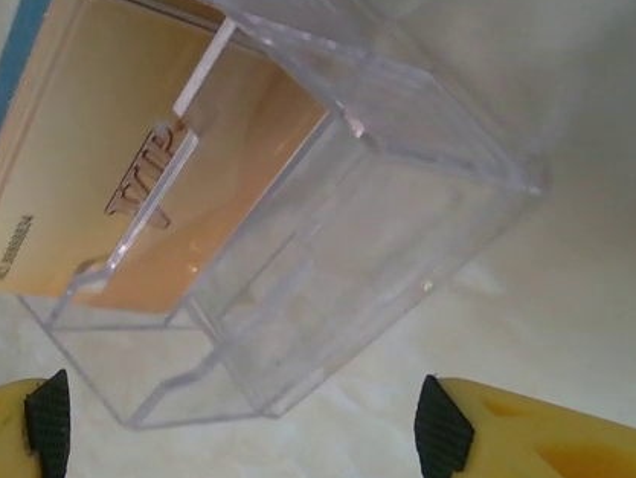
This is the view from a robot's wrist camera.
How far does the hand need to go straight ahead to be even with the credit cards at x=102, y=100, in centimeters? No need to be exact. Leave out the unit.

4

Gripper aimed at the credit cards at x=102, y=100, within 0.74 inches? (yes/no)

No.

